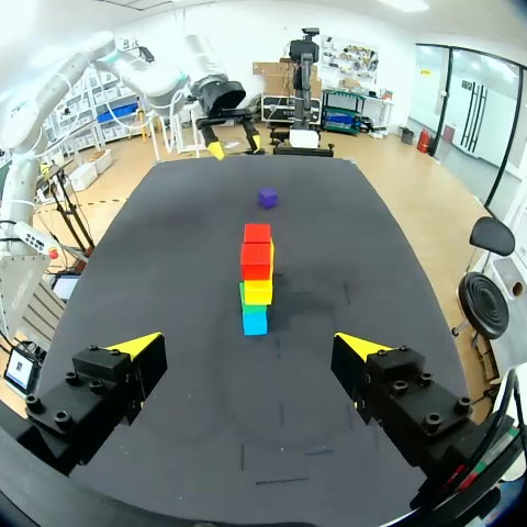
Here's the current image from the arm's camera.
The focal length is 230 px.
As seen in the photo, which lies farther from the camera: the red cube near column 256, row 255 or the purple cube near column 266, row 194? Answer in a sentence.
Answer:
Of the pair the red cube near column 256, row 255 and the purple cube near column 266, row 194, the one farther out is the purple cube.
What gripper opening do I need for the red cube near column 256, row 255 (cm)? Answer in a sentence.
Answer:
The breadth of the red cube near column 256, row 255 is about 3.0 cm.
